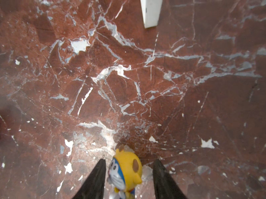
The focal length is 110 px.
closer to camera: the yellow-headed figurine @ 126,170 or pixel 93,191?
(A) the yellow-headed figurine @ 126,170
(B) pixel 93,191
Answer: B
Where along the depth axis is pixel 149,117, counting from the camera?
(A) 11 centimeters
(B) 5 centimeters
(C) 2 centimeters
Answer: A
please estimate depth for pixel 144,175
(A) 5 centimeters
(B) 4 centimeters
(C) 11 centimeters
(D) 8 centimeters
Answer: C
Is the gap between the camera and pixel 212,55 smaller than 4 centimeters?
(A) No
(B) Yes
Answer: A
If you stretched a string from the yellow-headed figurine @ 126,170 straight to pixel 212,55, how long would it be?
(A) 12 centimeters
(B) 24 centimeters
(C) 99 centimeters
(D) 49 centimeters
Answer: A
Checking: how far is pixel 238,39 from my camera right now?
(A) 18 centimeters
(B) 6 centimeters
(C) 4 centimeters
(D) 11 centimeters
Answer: D
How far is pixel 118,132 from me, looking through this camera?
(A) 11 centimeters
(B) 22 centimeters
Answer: A
